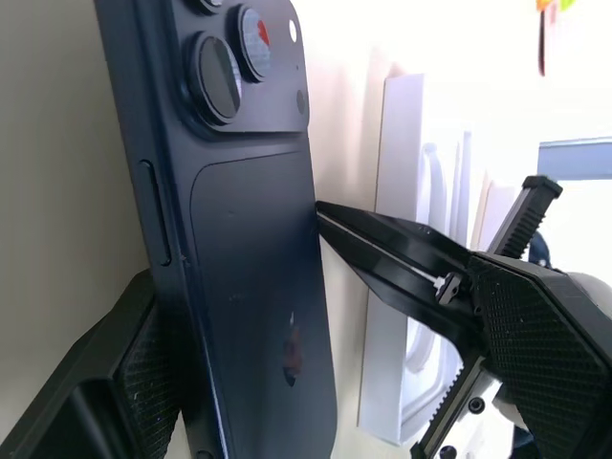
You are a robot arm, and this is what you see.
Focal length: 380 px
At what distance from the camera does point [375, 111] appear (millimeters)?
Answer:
164
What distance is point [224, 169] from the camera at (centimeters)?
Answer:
7.5
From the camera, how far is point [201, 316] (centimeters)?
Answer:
6.7
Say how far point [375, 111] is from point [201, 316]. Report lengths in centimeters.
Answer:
12.9
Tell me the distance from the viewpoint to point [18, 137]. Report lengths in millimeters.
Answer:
66
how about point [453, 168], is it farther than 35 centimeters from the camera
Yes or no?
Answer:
no
